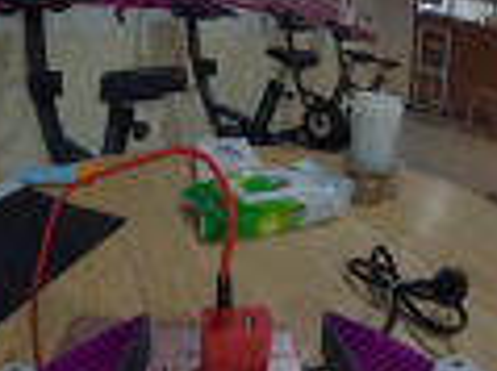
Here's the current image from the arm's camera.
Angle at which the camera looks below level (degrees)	22
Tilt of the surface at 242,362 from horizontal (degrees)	85
